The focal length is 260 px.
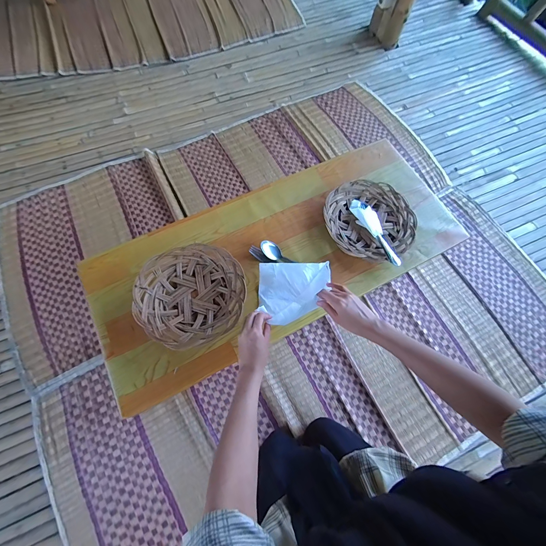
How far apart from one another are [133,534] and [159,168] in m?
1.202

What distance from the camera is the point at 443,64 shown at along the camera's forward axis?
4.670 ft

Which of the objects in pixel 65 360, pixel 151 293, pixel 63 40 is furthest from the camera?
pixel 63 40

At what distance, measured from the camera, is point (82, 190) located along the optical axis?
3.507 ft

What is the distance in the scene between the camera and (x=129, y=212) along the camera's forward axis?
3.405ft

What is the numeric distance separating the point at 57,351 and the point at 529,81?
2337 mm

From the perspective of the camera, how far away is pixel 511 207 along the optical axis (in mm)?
1089

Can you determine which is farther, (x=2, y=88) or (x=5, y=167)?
(x=2, y=88)

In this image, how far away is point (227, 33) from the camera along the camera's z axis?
1.452m

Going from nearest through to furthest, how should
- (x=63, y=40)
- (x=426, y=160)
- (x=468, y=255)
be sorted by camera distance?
(x=468, y=255) < (x=426, y=160) < (x=63, y=40)

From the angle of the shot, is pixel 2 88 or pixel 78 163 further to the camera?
pixel 2 88

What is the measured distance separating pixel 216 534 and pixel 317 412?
639 millimetres

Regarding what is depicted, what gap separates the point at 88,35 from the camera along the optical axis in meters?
1.393

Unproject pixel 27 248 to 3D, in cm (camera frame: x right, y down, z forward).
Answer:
(-90.1, -9.1, 97.2)

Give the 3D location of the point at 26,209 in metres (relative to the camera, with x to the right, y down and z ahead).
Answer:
(-0.952, -0.246, 1.022)

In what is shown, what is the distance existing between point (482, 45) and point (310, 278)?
72.67 inches

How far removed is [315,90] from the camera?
1.312 metres

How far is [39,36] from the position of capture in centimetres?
135.5

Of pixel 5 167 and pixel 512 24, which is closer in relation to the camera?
pixel 5 167

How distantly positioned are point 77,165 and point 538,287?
1868mm

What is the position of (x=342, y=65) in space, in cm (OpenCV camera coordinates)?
(36.4, -109.1, 139.5)

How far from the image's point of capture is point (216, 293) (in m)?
0.627

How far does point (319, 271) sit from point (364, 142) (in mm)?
877
